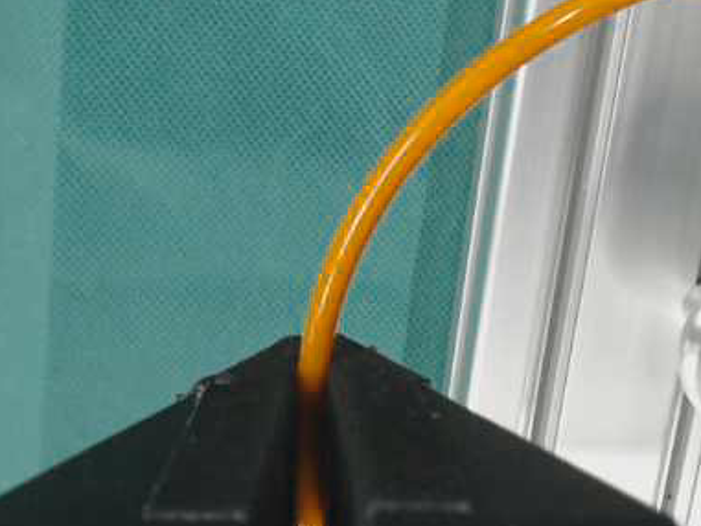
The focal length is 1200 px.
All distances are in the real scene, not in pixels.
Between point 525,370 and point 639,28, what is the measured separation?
0.069m

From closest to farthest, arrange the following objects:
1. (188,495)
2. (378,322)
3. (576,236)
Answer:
(188,495) < (576,236) < (378,322)

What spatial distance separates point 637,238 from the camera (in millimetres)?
230

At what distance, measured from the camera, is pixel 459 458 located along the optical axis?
0.330 feet

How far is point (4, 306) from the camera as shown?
0.850 feet

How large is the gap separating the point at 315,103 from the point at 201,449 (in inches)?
6.21

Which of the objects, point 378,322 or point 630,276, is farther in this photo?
point 378,322

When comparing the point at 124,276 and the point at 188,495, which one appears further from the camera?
the point at 124,276

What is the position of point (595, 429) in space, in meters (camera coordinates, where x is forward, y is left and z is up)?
(0.242, -0.050, -0.034)

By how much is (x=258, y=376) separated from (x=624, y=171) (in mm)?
116

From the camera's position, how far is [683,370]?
21.0cm

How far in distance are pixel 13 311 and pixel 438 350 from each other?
9.4 centimetres

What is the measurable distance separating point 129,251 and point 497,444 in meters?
0.165

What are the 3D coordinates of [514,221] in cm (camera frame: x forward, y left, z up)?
(22.9, -3.1, 0.8)

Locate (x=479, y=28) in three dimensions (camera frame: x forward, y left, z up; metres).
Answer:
(0.250, -0.026, 0.048)

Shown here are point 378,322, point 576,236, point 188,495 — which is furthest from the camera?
point 378,322

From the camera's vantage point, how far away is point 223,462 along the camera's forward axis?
0.098 meters

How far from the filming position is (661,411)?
24.2 centimetres

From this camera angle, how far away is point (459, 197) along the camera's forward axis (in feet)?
0.855

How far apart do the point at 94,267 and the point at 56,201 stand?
0.054 feet

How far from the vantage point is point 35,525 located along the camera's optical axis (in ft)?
0.275

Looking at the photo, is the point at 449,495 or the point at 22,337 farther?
the point at 22,337

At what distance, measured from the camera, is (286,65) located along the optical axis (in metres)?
0.249
